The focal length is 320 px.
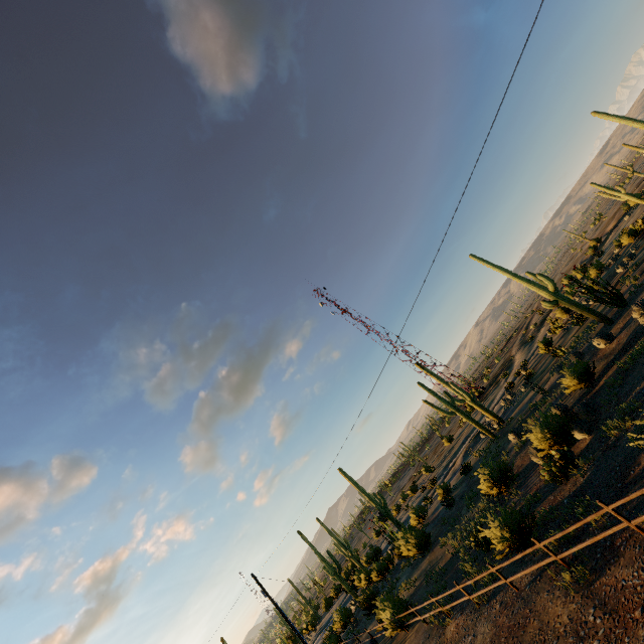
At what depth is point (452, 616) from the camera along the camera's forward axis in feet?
43.9

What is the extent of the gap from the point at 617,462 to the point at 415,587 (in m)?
17.1

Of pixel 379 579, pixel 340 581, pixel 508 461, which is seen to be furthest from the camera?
pixel 340 581

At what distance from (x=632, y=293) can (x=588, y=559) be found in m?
21.6

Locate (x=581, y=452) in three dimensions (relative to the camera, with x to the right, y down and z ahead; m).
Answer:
(10.72, 5.39, 13.32)

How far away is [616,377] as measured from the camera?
608 inches

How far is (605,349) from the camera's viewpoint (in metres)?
19.8

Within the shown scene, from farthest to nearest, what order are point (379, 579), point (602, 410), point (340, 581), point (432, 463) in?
point (432, 463), point (340, 581), point (379, 579), point (602, 410)

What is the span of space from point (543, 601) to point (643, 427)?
6.05 m

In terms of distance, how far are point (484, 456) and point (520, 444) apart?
872cm

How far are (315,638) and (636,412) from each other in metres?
55.0

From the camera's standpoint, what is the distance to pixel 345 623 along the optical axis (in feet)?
98.2

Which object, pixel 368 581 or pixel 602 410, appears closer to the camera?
pixel 602 410

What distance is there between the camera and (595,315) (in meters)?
22.5

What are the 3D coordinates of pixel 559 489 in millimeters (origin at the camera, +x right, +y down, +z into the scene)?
(9360, 6589, 12664)

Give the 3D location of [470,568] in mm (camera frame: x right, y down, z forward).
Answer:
(6806, 11282, 14766)

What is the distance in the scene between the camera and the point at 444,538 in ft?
71.9

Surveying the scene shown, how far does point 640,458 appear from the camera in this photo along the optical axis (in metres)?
9.40

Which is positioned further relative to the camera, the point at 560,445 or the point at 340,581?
the point at 340,581

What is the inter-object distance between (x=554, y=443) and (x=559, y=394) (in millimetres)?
8977

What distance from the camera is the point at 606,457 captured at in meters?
11.2

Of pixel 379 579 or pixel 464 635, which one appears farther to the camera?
pixel 379 579

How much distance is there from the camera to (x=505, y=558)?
12.7 meters
